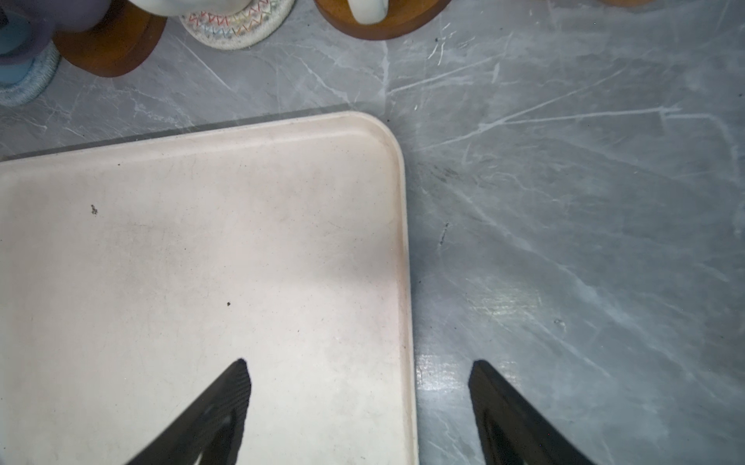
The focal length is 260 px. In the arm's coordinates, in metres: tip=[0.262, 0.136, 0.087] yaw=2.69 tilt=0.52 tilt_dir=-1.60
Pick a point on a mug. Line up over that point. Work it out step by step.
Mug: at (371, 16)
Spot straight below the gripper: (386, 311)
Error right in the picture ~ -0.001 m
Error up in the picture ~ 0.143 m
Picture right, in the arm's axes = (cos(yaw), sin(yaw)) = (cos(2.69), sin(2.69)) = (-0.900, 0.436)
Picture up, in the arm's axes = (-sin(yaw), cos(yaw)) = (-0.436, -0.900)
Move = error right * picture right + error up * picture up = -0.001 * (-0.900, 0.436) + 0.143 * (-0.436, -0.900) = (-0.061, -0.129) m
Target = tip + move = (0.262, 0.136) + (-0.061, -0.129) = (0.201, 0.007) m
Length of the move = sqrt((-0.061)**2 + (-0.129)**2) = 0.143 m
Lined up before the move (within 0.02 m)? 0.143 >= 0.02, so no
